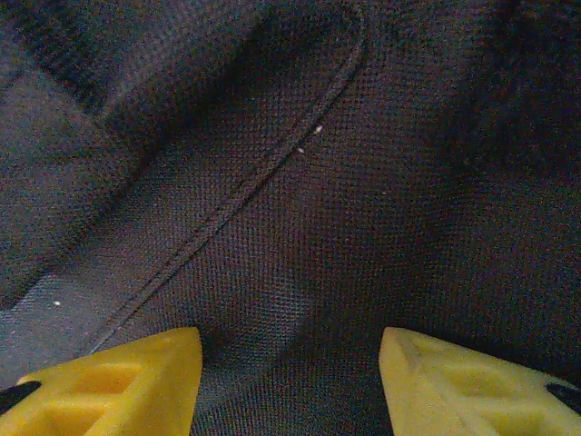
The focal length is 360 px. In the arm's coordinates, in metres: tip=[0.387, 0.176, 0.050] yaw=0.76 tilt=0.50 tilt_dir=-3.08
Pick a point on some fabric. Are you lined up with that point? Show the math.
Fabric: at (366, 176)
Going straight down, the gripper lands at: (293, 345)
Offset right in the image: about 0.019 m
Offset up in the image: about 0.046 m
Image right, in the arm's axes = (cos(yaw), sin(yaw)) = (cos(0.76), sin(0.76)) = (0.725, 0.689)
Image up, in the arm's axes = (-sin(yaw), cos(yaw)) = (-0.689, 0.725)
Move = offset right * image right + offset up * image up = 0.019 * (0.725, 0.689) + 0.046 * (-0.689, 0.725) = (-0.018, 0.046) m
Target = tip + move = (0.387, 0.176) + (-0.018, 0.046) = (0.369, 0.222) m
Length of the move = sqrt((-0.018)^2 + 0.046^2) = 0.049 m
Lined up (within 0.02 m)? 0.049 >= 0.02, so no
